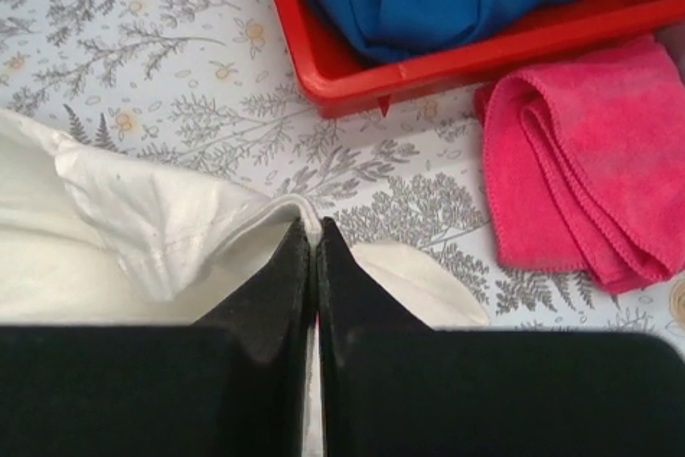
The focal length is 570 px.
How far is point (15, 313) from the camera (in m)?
0.336
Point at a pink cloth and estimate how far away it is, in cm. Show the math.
Pixel: (612, 182)
Edges: (580, 58), (638, 287)
Span in the image = sqrt((638 - 580)**2 + (287 - 58)**2) = 236 px
Physical span ~ 15.7 cm
Depth = focal length * physical span / span in the image = 570 * 15.7 / 236 = 37.9 cm
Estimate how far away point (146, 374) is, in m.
0.032
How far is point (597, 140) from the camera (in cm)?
36.8
